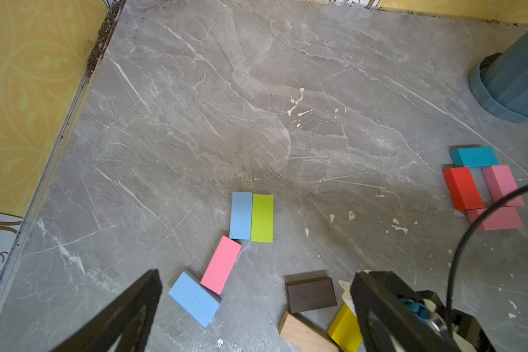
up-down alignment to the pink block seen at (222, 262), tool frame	down: 126 mm
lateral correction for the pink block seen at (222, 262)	left
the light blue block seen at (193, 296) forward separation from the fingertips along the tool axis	88 mm
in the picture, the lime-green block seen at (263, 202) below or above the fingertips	above
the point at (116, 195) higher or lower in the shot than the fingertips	higher
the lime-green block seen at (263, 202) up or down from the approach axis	down
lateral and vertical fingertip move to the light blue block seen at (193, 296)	left: 73 mm / down: 151 mm
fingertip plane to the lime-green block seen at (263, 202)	168 mm
